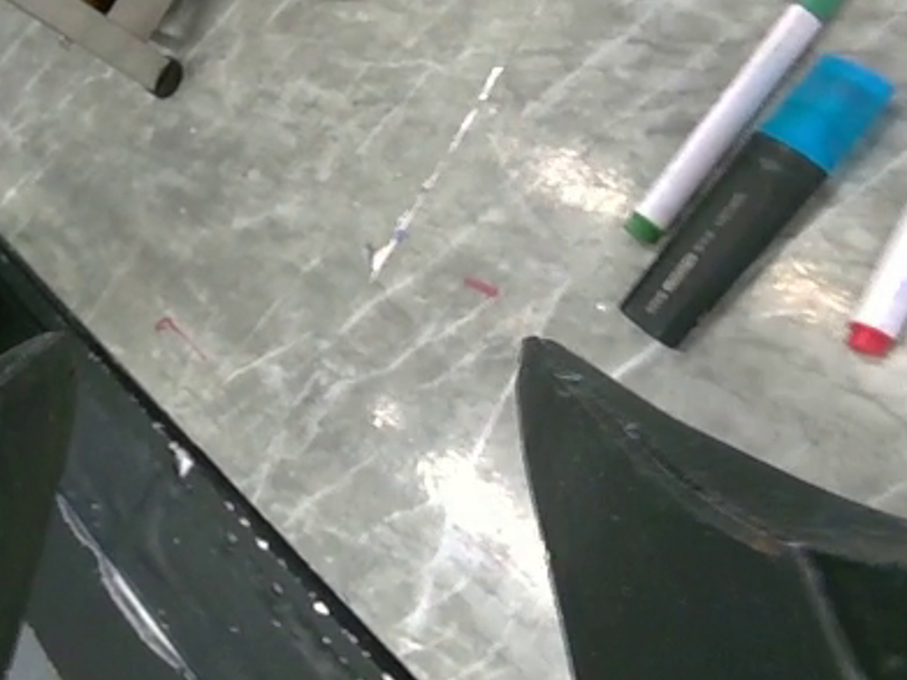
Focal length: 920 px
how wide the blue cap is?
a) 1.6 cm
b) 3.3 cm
b
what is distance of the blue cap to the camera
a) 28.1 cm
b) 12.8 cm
a
